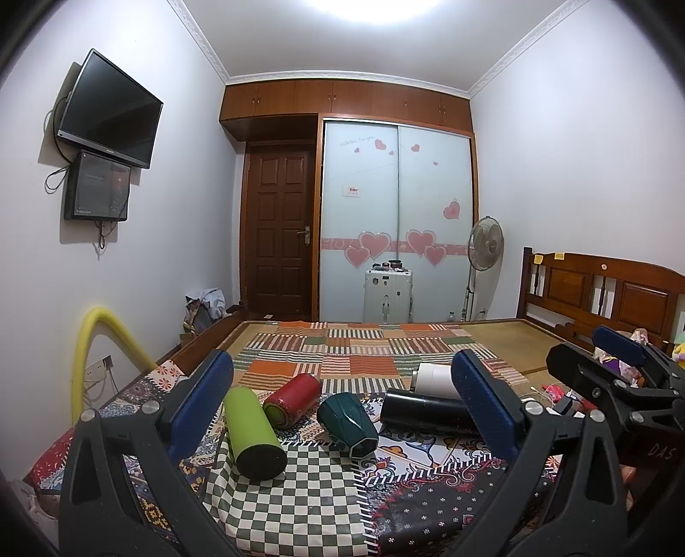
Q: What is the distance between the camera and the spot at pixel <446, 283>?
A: 239 centimeters.
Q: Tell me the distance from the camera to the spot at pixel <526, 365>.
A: 91 centimeters.
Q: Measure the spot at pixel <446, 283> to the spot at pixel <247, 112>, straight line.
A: 257 centimeters.
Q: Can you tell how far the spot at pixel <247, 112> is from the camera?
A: 209 centimeters.
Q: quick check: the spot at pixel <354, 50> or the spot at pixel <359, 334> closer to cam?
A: The spot at pixel <359, 334>.
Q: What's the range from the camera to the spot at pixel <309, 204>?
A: 286 centimeters.
